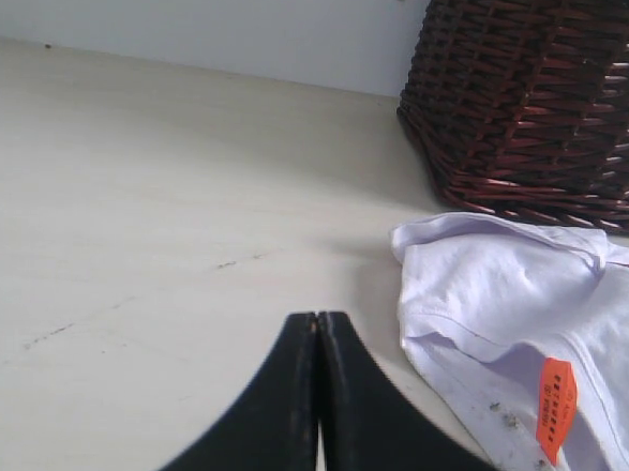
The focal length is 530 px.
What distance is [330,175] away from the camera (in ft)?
1.69

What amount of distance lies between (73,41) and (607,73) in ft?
1.87

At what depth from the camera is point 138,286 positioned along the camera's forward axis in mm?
352

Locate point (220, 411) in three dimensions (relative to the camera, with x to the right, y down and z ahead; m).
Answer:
(-0.051, 0.095, 0.291)

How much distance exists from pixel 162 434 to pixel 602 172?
413 millimetres

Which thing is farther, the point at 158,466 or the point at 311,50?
the point at 311,50

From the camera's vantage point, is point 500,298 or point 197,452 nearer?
point 197,452

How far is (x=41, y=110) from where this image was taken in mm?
503

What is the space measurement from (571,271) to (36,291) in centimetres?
35.7

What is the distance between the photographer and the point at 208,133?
53.2cm

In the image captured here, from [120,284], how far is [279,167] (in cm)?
20.7

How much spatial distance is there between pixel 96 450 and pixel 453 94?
41.1 centimetres

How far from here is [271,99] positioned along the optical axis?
62.7cm

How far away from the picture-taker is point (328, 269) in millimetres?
401

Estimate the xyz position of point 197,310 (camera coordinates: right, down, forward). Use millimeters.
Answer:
(-76, 49, 344)

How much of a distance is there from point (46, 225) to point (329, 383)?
13.87 inches

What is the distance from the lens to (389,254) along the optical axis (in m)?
0.43

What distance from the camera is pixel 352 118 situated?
63.0 centimetres

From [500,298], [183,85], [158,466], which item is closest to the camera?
[158,466]

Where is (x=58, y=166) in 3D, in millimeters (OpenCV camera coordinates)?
(-213, -58, 439)

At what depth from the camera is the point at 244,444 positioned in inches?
2.74

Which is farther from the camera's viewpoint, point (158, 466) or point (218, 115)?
point (218, 115)

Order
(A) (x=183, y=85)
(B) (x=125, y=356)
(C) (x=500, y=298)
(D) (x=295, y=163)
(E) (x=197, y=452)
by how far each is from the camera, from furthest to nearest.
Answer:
1. (A) (x=183, y=85)
2. (D) (x=295, y=163)
3. (C) (x=500, y=298)
4. (B) (x=125, y=356)
5. (E) (x=197, y=452)
